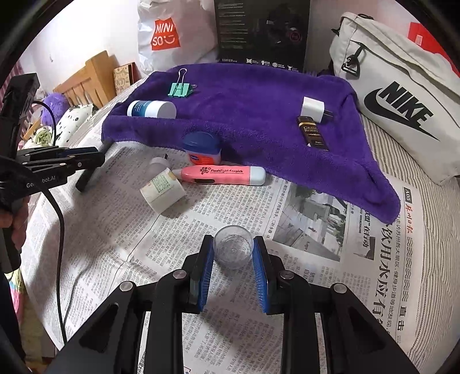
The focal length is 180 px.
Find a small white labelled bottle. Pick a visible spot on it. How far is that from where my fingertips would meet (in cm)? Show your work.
Where the fingertips would meet: pixel (234, 244), depth ≈ 12.9 cm
Small white labelled bottle: pixel (163, 190), depth ≈ 13.3 cm
Ahead = object depth − fingertip depth = 13.3 − 12.9 = 0.4 cm
Right of the fingertips ≈ -5.7 cm
Down from the fingertips ≈ -4.1 cm
Straight-line distance = √(ahead² + right² + down²) = √(0.4² + (-5.7)² + (-4.1)²) = 7.0 cm
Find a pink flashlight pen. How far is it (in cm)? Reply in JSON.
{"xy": [221, 174], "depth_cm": 15.6}
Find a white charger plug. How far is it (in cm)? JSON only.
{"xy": [313, 110], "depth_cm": 18.8}
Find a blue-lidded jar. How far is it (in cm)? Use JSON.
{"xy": [201, 147], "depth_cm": 14.8}
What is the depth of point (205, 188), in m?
0.163
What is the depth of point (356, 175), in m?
0.122
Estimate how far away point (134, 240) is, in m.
0.135
